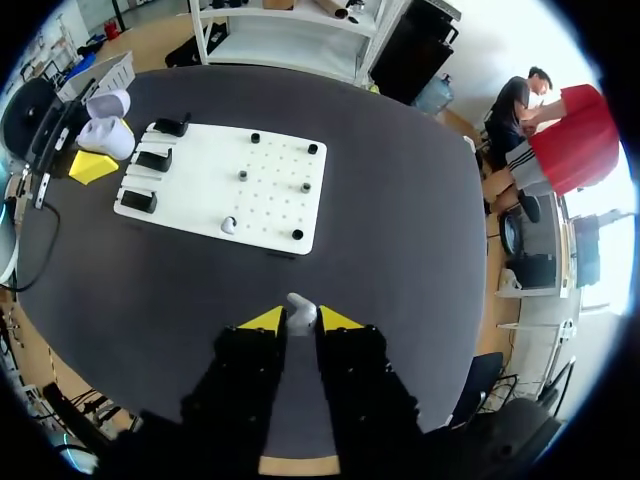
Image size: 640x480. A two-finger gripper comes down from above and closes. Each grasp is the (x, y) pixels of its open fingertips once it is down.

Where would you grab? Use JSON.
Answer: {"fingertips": [[217, 230], [245, 229]]}

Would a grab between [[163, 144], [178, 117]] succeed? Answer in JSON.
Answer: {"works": true}

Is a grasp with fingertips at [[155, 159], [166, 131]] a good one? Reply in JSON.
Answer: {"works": false, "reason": "finger_hits_object"}

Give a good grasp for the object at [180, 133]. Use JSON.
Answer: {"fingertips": [[169, 141], [180, 119]]}

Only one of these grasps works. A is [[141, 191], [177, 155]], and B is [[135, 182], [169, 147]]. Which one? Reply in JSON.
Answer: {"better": "B", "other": "slips"}

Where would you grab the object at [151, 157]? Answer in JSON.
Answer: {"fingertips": [[153, 178], [164, 151]]}

